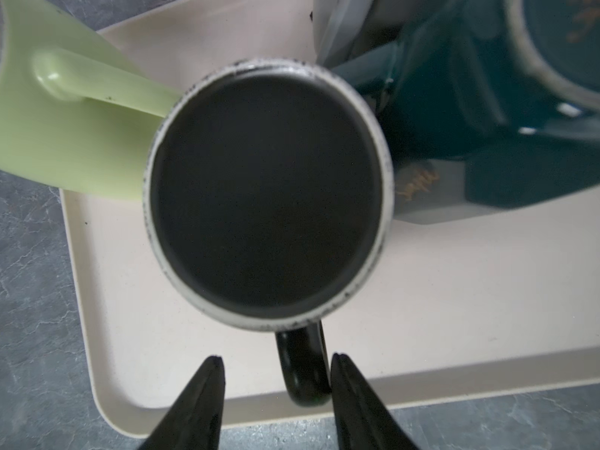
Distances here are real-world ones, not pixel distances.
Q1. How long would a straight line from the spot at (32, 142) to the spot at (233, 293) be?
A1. 0.100 m

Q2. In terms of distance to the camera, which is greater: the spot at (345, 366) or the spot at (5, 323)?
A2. the spot at (5, 323)

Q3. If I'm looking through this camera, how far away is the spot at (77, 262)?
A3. 0.168 m

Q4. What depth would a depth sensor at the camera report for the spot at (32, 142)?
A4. 0.089 m

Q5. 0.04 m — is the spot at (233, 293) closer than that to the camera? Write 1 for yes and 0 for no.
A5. 0

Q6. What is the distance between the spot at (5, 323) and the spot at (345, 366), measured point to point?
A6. 0.278 m

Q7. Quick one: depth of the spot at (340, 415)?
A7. 0.087 m

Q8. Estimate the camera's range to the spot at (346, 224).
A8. 0.076 m

